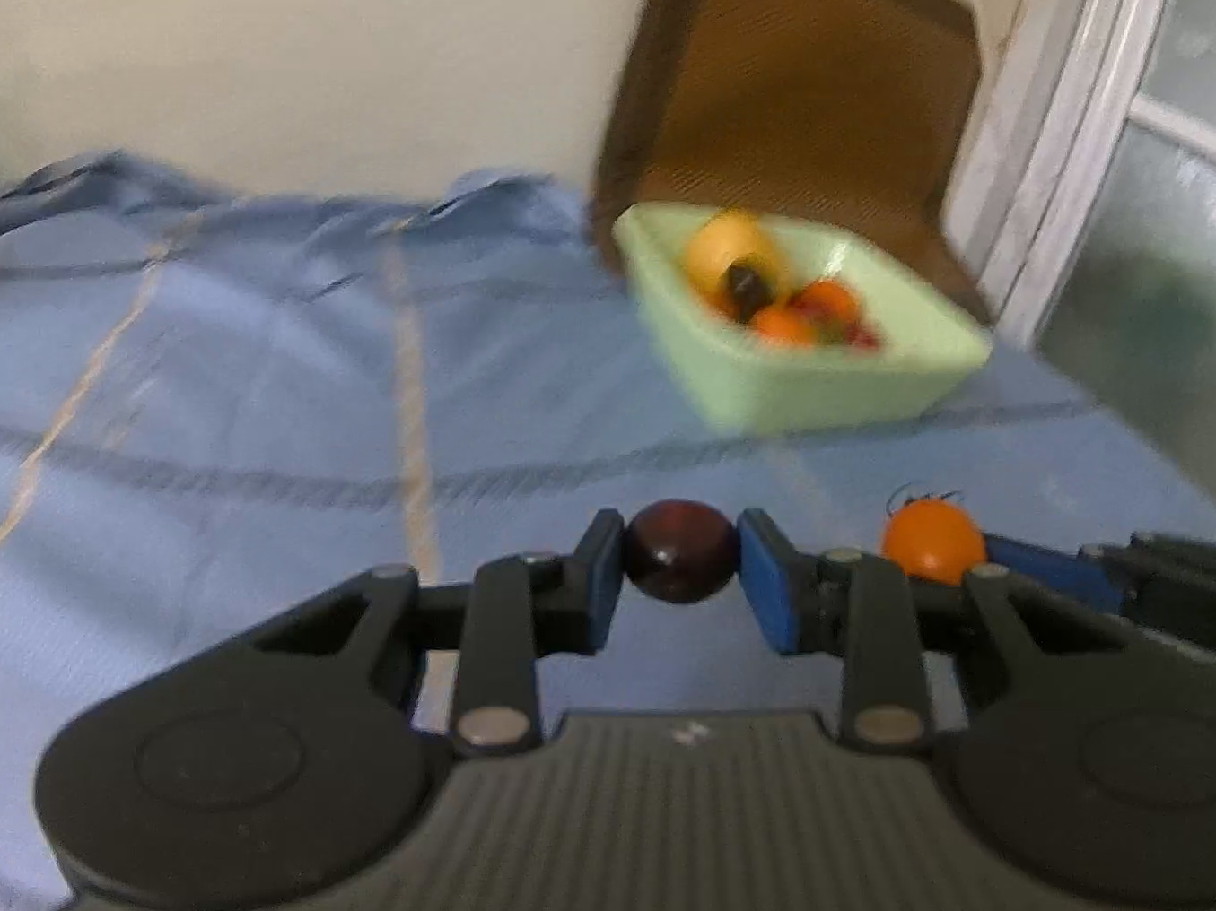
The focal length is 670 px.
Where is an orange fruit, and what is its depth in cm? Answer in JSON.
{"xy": [781, 326], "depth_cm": 31.2}
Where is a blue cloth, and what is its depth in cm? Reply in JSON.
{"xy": [223, 472], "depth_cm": 18.7}
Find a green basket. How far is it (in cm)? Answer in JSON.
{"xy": [751, 387], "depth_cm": 27.6}
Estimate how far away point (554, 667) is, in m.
0.17
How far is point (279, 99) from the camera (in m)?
0.34
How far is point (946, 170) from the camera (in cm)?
62.2
